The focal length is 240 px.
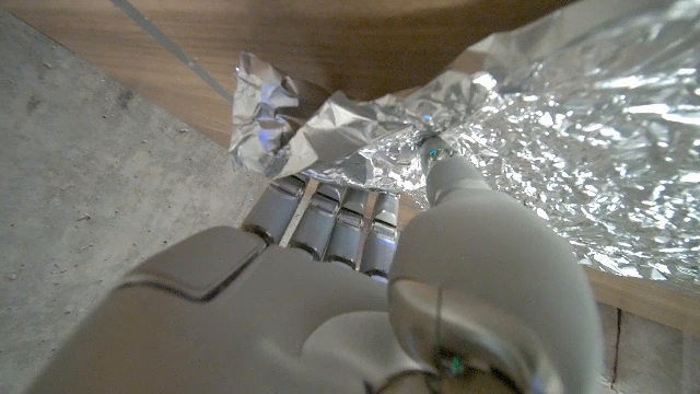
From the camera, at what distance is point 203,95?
22.9 cm

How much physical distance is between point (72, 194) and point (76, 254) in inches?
2.98

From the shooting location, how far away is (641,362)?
0.397 m

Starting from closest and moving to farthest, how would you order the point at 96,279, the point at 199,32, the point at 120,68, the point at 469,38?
1. the point at 469,38
2. the point at 199,32
3. the point at 120,68
4. the point at 96,279

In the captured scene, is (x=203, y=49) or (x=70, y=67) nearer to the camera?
(x=203, y=49)

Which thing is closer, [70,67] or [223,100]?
[223,100]

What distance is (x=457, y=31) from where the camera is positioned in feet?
0.262

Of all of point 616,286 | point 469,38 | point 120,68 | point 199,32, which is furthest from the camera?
point 616,286

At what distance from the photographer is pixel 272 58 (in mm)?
132

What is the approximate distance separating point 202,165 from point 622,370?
2.561ft

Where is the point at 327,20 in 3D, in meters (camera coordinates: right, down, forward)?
(-0.010, -0.067, 0.095)

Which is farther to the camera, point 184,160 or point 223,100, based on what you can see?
point 184,160

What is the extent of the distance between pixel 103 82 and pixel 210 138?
143 millimetres

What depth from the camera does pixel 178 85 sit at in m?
0.232

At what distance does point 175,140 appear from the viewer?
384mm

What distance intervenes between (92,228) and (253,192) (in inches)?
10.26

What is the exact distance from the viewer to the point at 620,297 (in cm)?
33.8

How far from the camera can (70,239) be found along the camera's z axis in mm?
309

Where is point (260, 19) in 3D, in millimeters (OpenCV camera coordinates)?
(-42, -77, 108)

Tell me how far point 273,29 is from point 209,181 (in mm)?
411

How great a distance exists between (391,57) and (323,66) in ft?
0.127

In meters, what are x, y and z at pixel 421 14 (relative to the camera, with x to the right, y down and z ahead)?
(0.022, -0.057, 0.079)

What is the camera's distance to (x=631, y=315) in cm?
41.8
